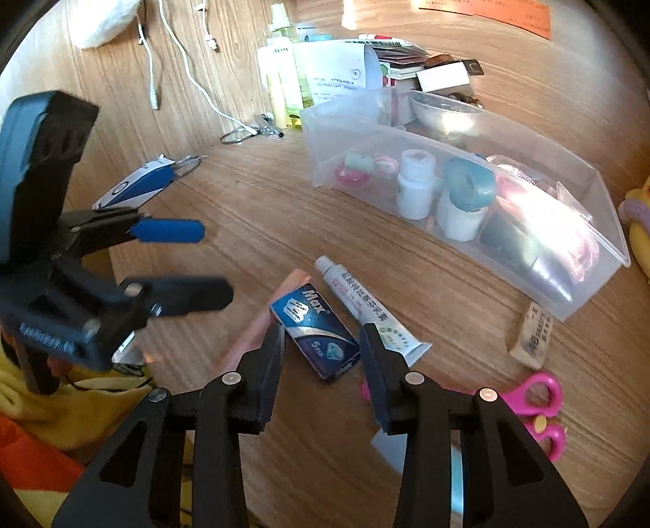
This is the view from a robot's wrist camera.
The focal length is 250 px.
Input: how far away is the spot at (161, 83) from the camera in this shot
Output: ~0.242 metres.
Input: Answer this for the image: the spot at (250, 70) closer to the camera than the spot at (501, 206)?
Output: Nope.
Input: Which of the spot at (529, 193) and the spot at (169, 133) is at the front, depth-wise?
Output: The spot at (529, 193).
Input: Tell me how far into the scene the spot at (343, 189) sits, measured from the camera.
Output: ~0.215 metres.
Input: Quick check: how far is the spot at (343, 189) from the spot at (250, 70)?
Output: ~0.349 metres.
